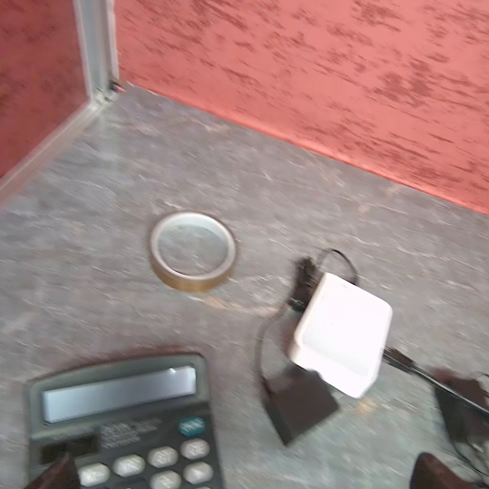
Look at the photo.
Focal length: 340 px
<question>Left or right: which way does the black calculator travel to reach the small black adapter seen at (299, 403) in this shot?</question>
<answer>right</answer>
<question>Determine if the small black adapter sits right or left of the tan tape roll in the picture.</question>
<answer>right</answer>
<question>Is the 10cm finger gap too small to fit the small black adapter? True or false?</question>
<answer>false</answer>
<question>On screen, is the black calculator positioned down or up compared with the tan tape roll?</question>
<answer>down</answer>
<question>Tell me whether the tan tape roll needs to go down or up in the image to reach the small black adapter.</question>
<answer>down</answer>
